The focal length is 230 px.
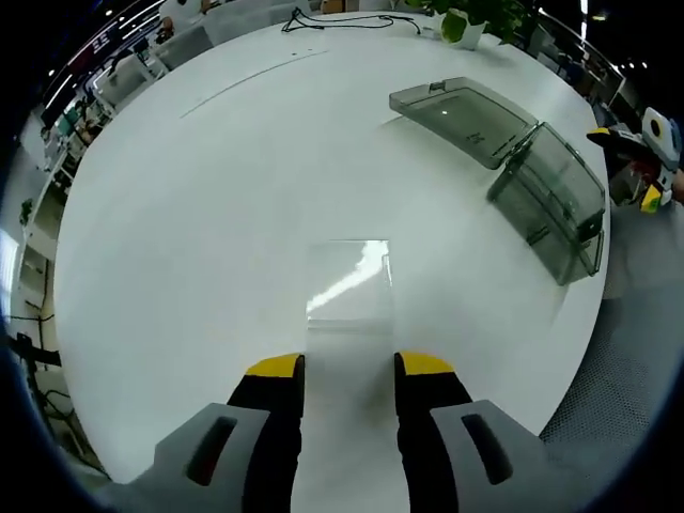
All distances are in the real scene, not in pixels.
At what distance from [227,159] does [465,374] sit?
0.26 m

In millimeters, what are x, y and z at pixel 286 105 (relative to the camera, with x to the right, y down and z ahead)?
(-70, -174, 212)

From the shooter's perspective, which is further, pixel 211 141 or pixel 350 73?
pixel 350 73

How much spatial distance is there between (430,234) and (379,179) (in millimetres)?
58

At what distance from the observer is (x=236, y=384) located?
0.12m

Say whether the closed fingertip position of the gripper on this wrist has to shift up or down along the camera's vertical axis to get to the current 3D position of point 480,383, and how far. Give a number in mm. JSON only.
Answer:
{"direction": "down", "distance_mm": 25}

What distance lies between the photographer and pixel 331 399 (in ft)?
0.37

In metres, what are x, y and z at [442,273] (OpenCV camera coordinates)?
(0.063, 0.011, 0.140)

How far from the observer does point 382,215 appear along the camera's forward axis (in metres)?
0.16

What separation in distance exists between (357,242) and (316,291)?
0.04m

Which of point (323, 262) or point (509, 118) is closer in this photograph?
point (323, 262)

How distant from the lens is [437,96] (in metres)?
0.18

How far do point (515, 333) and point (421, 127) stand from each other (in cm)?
20.5

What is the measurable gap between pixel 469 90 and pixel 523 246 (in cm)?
20.8

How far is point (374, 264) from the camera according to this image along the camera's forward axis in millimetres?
143

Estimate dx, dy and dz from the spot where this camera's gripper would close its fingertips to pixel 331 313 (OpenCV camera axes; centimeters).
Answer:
(-1.3, -2.4, 1.6)

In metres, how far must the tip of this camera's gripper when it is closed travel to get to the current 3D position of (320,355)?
0.02

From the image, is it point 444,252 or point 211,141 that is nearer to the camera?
point 444,252

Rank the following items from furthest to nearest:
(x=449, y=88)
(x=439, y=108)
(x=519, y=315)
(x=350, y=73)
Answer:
(x=350, y=73)
(x=449, y=88)
(x=439, y=108)
(x=519, y=315)

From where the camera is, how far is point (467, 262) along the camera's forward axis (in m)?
0.14

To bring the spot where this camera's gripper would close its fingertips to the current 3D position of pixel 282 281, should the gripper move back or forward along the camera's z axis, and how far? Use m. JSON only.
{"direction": "forward", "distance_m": 0.024}

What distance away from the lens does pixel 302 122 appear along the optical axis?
19.7 centimetres

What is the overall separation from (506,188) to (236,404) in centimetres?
24.6

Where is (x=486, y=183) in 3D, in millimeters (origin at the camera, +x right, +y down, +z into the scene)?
(126, -66, 169)

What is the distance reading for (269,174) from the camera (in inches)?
6.75

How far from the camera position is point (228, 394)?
0.11 meters

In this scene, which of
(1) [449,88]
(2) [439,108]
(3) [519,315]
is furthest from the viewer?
(1) [449,88]
